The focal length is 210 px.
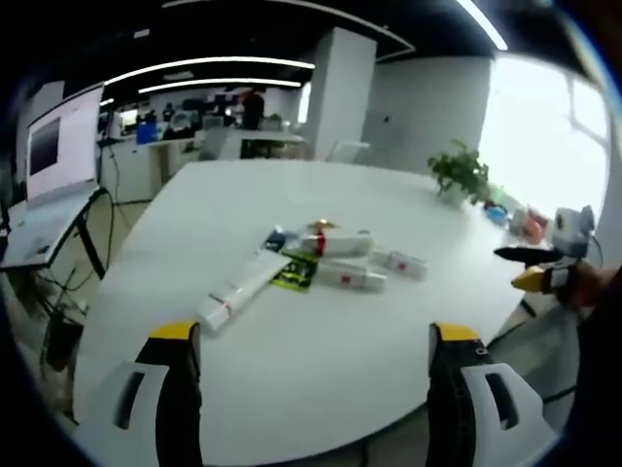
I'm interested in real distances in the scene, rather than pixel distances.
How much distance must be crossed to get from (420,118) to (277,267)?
10.411ft

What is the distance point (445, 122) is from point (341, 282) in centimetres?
289.6

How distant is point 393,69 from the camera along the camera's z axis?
2600mm

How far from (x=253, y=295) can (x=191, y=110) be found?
5.392 m

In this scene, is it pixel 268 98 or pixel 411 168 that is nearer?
pixel 411 168

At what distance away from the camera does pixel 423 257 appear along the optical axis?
1.487ft

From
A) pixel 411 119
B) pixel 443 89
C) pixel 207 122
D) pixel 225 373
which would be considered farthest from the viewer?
pixel 207 122

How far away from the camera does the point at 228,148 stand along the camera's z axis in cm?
200.5

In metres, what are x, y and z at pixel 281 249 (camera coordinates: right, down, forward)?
(-0.067, 0.032, 0.399)

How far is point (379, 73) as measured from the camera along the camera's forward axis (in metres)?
2.897

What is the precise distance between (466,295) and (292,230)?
0.427 m

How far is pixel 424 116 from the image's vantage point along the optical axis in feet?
7.778

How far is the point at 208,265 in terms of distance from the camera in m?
0.335

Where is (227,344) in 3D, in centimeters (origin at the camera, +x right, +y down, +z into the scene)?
(-11.1, 14.1, 21.7)

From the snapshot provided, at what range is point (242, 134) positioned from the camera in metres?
2.386

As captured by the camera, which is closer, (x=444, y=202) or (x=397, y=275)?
(x=397, y=275)

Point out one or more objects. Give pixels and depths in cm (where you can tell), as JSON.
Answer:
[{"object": "potted plant", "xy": [464, 172], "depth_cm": 79.1}, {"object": "red band", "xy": [320, 242]}, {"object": "stand", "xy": [63, 146]}, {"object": "green-black sachet", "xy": [297, 271], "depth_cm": 35.4}, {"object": "white table", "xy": [321, 185], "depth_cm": 79.4}, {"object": "long white tube", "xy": [238, 290], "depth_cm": 26.9}]

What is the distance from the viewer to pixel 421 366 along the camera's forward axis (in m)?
0.214
